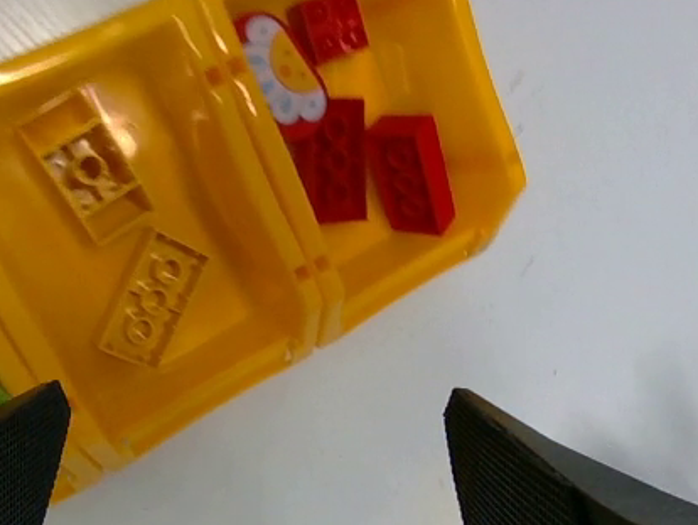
Input: Would point (435,174) be more than 170 mm from the camera in this shot? Yes or no?
Output: Yes
Input: Range to point (467,64)? [millimeters]
Output: Approx. 315 mm
Input: For this image, determine the depth of point (292,465). [millimeters]
Output: Approx. 381 mm
Input: How far off is point (236,21) from whoever took this picture? [millimeters]
Output: Approx. 301 mm
